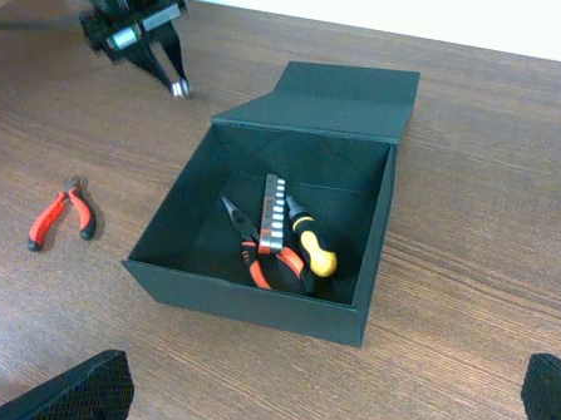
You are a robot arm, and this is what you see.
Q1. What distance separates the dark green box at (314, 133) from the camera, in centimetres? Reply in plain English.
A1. In this image, the depth of the dark green box is roughly 41.3 centimeters.

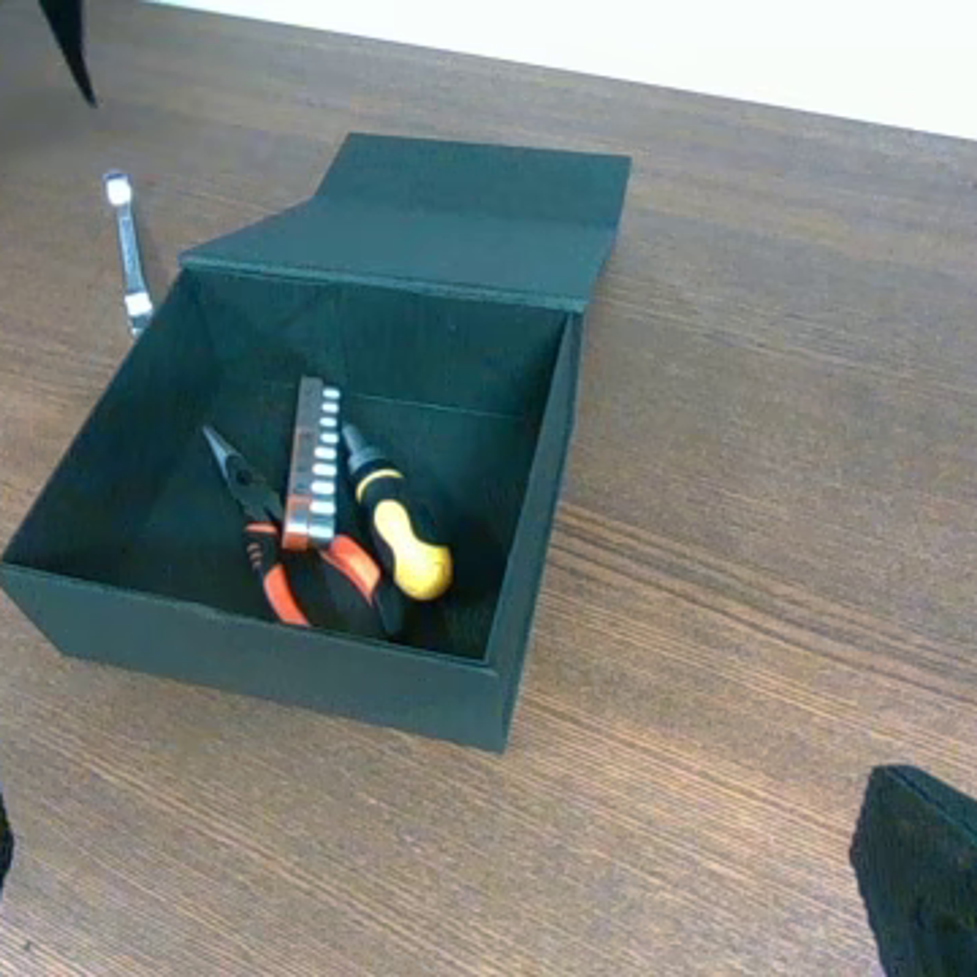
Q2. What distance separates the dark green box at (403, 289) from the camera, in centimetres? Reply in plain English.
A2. In this image, the depth of the dark green box is roughly 41.3 centimeters.

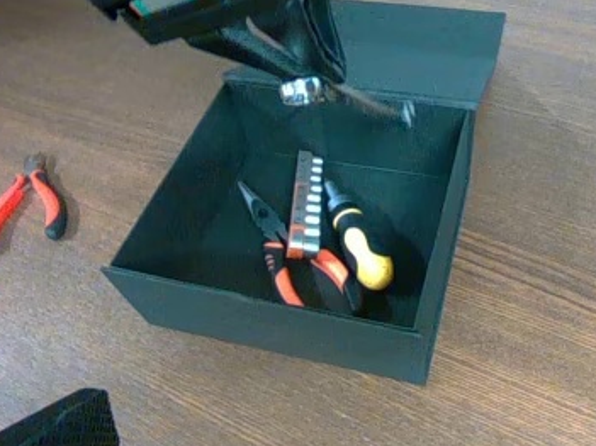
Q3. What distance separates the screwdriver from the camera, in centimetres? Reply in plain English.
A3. In this image, the depth of the screwdriver is roughly 38.5 centimeters.

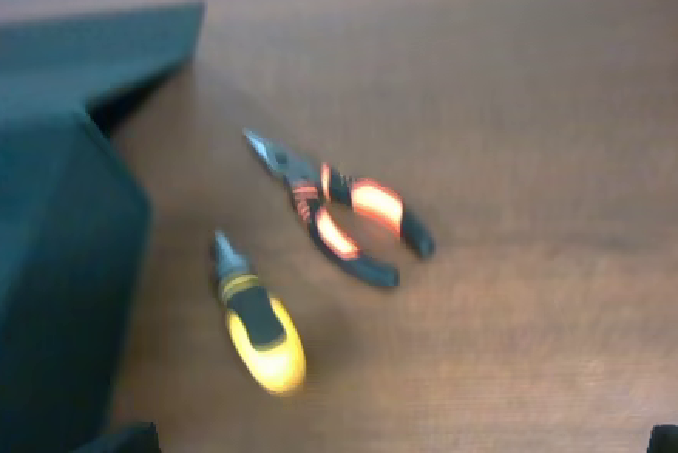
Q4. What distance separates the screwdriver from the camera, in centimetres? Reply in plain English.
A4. In this image, the depth of the screwdriver is roughly 25.1 centimeters.

